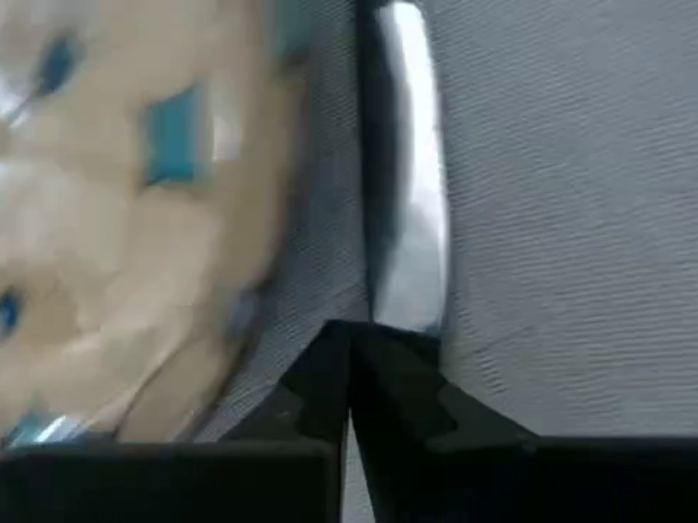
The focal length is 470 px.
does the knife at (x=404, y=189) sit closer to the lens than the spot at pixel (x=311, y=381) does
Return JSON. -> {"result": false}
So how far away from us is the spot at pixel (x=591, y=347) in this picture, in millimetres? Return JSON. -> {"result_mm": 93}
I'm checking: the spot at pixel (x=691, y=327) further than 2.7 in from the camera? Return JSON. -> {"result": true}
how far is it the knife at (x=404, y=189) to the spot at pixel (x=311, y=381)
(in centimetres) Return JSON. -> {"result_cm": 5.0}
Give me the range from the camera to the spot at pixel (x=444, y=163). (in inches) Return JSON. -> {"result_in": 4.1}
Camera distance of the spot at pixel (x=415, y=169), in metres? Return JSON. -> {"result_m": 0.104}
